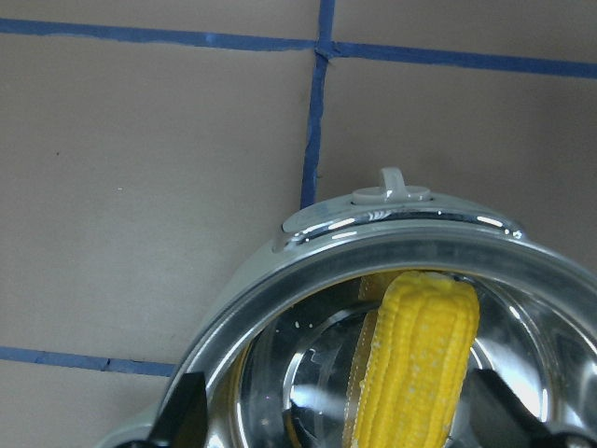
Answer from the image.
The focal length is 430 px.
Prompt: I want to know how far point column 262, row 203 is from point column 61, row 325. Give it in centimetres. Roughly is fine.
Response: About 18 centimetres, straight-line.

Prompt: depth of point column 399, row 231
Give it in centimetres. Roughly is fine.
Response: Depth: 17 centimetres.

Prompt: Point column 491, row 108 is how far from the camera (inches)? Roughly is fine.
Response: 12 inches, roughly.

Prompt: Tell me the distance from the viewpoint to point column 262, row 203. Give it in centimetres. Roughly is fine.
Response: It's roughly 31 centimetres from the lens.

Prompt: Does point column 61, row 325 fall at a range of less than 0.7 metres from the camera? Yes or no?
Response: Yes

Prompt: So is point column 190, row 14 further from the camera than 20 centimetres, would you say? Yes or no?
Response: Yes

